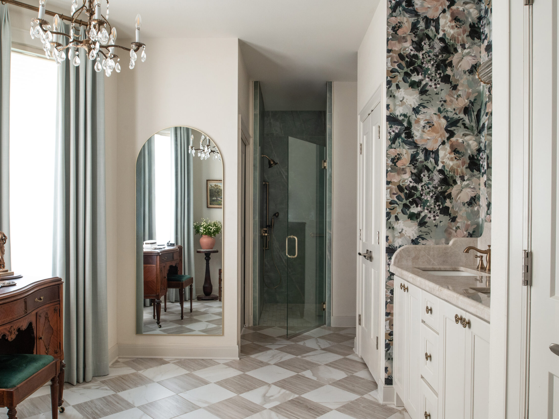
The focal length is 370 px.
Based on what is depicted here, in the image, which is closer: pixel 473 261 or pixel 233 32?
pixel 473 261

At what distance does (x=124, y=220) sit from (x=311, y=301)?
211 centimetres

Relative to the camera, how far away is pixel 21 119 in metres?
2.57

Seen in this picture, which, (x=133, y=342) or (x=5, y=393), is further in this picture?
(x=133, y=342)

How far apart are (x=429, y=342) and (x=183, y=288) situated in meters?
2.17

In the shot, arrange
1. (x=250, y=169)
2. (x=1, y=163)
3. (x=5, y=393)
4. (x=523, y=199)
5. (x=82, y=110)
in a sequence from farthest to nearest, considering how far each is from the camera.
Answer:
(x=250, y=169) → (x=82, y=110) → (x=1, y=163) → (x=5, y=393) → (x=523, y=199)

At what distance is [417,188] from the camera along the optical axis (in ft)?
7.85

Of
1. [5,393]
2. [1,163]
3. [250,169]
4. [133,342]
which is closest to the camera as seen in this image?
[5,393]

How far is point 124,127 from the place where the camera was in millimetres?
3251

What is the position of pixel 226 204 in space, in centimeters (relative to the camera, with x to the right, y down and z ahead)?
(-46, -4, 328)

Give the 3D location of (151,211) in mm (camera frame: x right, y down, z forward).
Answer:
(-1097, 17, 3209)

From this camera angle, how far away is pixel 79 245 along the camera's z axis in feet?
8.97

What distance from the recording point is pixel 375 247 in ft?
9.12

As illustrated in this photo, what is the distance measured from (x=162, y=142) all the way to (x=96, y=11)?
5.27 ft

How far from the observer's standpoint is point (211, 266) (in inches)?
129

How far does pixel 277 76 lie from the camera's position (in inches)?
164

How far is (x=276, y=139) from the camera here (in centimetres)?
530

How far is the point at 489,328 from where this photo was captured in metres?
1.26

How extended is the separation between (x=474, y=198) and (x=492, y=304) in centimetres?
134

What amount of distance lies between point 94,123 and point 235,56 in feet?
4.22

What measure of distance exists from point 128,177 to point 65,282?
102cm

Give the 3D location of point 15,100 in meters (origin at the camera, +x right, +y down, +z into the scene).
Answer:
(-1.79, -0.74, 2.54)
